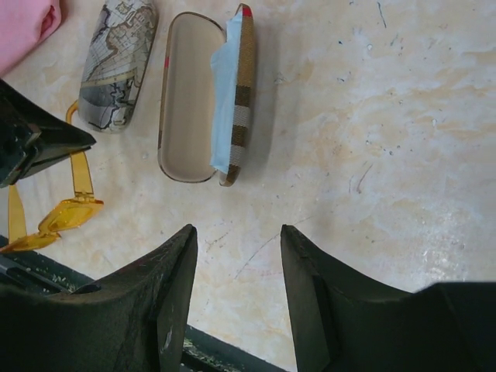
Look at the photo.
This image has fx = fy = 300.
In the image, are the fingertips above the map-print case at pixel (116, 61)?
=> no
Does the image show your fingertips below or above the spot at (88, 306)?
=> above
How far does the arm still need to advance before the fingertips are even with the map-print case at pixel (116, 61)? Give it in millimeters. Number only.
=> 230
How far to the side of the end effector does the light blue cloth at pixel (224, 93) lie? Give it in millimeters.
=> left by 18
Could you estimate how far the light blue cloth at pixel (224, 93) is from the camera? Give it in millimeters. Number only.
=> 280
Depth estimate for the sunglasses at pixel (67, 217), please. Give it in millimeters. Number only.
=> 316
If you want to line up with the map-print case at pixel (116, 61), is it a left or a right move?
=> left
